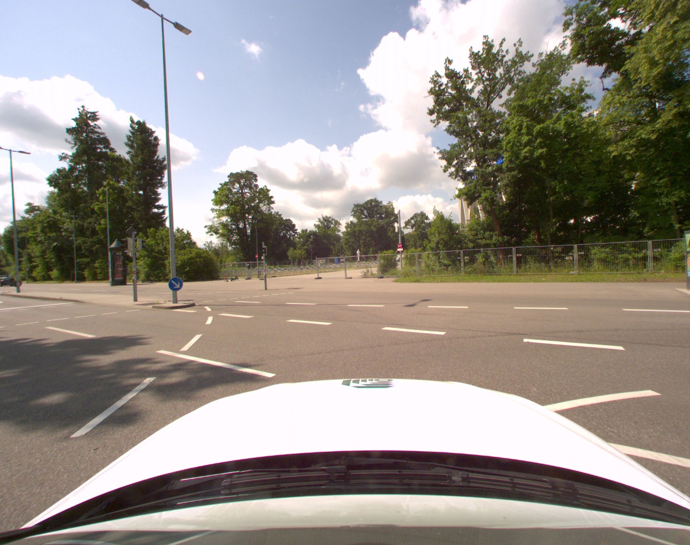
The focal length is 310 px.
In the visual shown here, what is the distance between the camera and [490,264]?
70.7 ft

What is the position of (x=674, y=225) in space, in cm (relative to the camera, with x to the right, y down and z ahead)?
(2009, -282, 1778)

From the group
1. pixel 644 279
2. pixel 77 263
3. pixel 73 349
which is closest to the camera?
pixel 73 349

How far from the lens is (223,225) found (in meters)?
62.6

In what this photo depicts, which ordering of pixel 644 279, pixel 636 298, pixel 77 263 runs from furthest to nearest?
pixel 77 263 > pixel 644 279 > pixel 636 298

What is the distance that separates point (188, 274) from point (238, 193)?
3010 cm

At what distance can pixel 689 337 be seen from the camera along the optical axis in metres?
5.36

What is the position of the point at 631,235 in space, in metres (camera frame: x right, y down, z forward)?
(18.19, -2.30, 18.70)

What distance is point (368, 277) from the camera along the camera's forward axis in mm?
27687

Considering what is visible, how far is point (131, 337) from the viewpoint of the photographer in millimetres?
7626

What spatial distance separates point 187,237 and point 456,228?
33904mm

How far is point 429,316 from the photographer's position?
8800 millimetres

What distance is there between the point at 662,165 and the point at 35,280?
112 metres

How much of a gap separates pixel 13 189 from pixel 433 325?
3784 centimetres

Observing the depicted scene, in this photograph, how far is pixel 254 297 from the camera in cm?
1701

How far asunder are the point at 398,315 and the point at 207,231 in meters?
67.1

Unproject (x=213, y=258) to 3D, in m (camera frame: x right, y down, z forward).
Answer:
(-16.03, -1.75, 39.63)

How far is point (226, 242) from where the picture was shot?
72395 mm

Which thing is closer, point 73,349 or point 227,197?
point 73,349

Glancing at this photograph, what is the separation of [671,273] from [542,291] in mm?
8845

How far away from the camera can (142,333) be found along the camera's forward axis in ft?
26.2

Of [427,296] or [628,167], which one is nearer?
[427,296]

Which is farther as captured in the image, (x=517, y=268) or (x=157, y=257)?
(x=157, y=257)
